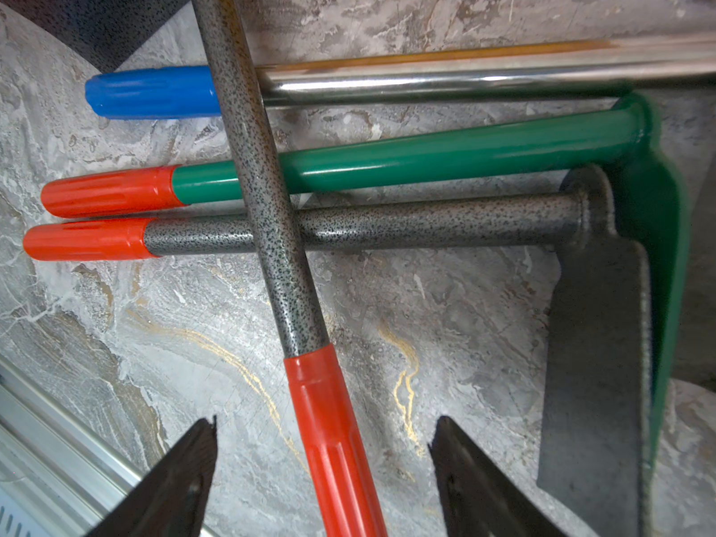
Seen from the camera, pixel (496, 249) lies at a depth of 17 cm.
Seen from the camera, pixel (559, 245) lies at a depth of 15 cm.
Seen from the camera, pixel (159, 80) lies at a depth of 17 cm.
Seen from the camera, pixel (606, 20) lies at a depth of 16 cm.
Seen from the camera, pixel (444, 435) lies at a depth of 10 cm.
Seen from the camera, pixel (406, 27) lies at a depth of 17 cm.
